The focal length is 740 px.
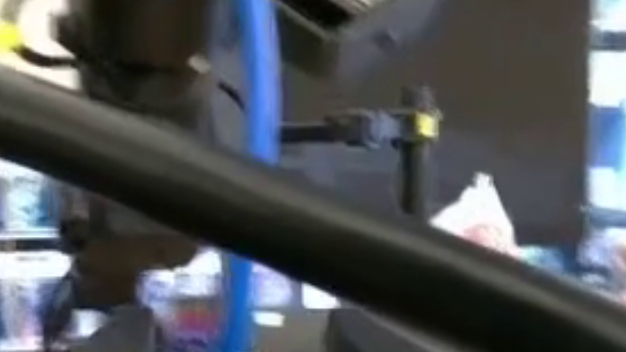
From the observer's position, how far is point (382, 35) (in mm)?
215

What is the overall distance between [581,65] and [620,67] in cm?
26.1

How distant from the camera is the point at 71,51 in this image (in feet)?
0.887

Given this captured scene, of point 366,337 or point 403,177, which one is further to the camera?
point 403,177

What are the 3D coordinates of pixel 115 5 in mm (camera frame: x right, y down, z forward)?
(-69, -59, 251)

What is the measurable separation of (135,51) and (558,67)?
330.9 cm

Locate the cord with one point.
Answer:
(257, 53)

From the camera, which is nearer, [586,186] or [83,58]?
[83,58]

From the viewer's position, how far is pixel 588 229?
11.137 feet

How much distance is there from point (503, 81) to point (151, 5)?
10.506ft

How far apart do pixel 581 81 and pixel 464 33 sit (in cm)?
54.2

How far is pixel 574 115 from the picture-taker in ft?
11.109

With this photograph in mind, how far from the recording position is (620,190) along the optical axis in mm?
3530

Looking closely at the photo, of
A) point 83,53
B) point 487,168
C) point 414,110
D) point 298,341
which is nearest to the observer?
point 83,53

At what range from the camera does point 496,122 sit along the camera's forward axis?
130.88 inches

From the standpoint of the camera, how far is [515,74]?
3.333m

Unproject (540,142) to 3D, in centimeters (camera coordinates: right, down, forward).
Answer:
(93.8, -13.5, 335.9)

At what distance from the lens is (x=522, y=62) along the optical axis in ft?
10.946
